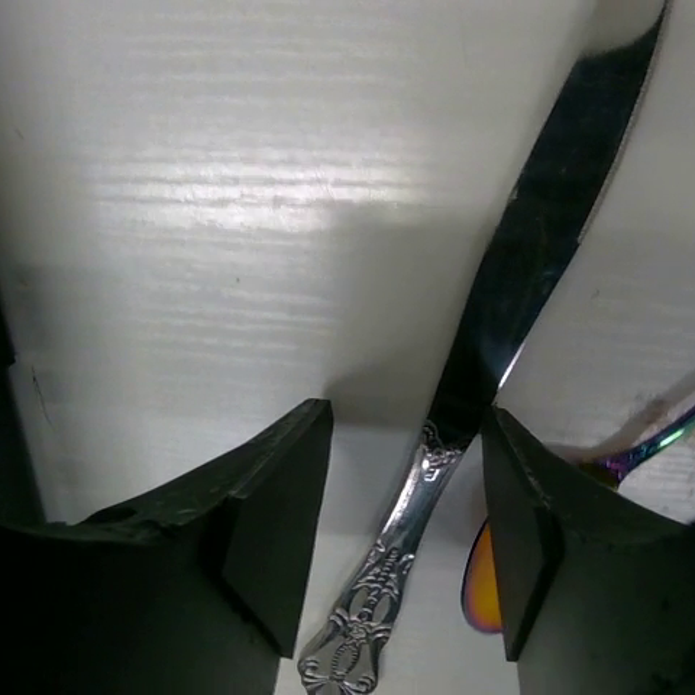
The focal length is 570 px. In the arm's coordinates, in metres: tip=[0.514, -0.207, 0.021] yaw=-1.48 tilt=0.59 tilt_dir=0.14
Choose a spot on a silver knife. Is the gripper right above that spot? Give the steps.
Silver knife: pixel (572, 162)
Spot straight below the gripper: (403, 412)
Error right in the picture ≈ 0.039 m
Error up in the picture ≈ 0.064 m
Picture right, in the arm's axes = (cos(yaw), sin(yaw)) = (cos(-1.48), sin(-1.48)) = (0.091, -0.996)
Picture up, in the arm's axes = (-sin(yaw), cos(yaw)) = (0.996, 0.091)
Move = error right × picture right + error up × picture up = 0.039 × (0.091, -0.996) + 0.064 × (0.996, 0.091) = (0.067, -0.033) m
Target = tip + move = (0.514, -0.207) + (0.067, -0.033) = (0.581, -0.240) m
Distance to move = √(0.067² + (-0.033)²) = 0.075 m
Lined up (within 0.02 m)? 0.075 ≥ 0.02, so no
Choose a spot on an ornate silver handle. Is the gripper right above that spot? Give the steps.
Ornate silver handle: pixel (340, 662)
Spot straight below the gripper: (403, 412)
Error right in the picture ≈ -0.021 m
Error up in the picture ≈ -0.084 m
Picture right, in the arm's axes = (cos(yaw), sin(yaw)) = (cos(-1.48), sin(-1.48)) = (0.091, -0.996)
Picture up, in the arm's axes = (-sin(yaw), cos(yaw)) = (0.996, 0.091)
Move = error right × picture right + error up × picture up = -0.021 × (0.091, -0.996) + (-0.084) × (0.996, 0.091) = (-0.086, 0.013) m
Target = tip + move = (0.514, -0.207) + (-0.086, 0.013) = (0.428, -0.194) m
Distance to move = √((-0.086)² + 0.013²) = 0.087 m
Lined up (within 0.02 m)? 0.087 ≥ 0.02, so no
